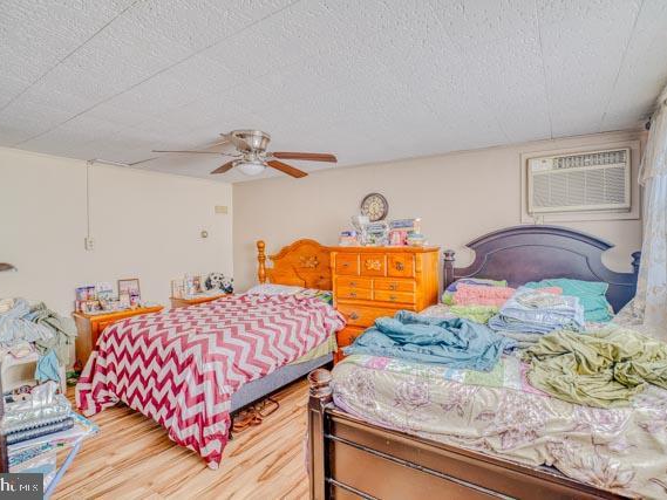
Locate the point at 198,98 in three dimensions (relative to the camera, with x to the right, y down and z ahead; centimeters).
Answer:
(-84, -94, 208)

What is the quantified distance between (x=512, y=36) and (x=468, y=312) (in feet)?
5.83

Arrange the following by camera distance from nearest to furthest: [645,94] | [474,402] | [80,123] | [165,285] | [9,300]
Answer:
[474,402], [645,94], [80,123], [9,300], [165,285]

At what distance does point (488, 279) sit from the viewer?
3.13 meters

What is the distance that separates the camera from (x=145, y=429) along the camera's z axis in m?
2.48

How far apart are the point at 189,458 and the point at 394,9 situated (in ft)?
8.86

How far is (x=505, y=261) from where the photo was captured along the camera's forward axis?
120 inches

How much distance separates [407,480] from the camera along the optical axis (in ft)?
4.44

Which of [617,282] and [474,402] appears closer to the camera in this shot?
[474,402]

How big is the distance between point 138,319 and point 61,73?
6.30 feet

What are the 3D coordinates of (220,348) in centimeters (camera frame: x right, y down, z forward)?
(-77, 67, 227)

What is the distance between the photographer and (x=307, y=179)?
4.42 m

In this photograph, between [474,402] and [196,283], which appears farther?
[196,283]

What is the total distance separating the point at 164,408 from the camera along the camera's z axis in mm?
2282

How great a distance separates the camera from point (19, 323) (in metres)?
2.84

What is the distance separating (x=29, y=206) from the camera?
3250 mm

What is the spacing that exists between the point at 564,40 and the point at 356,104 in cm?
113

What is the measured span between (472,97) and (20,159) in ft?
13.2

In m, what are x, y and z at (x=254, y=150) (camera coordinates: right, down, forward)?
(-0.64, -0.81, 2.71)

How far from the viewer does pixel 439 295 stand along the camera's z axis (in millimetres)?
3515

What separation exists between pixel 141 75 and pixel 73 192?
246 centimetres

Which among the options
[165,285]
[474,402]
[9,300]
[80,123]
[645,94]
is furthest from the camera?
[165,285]
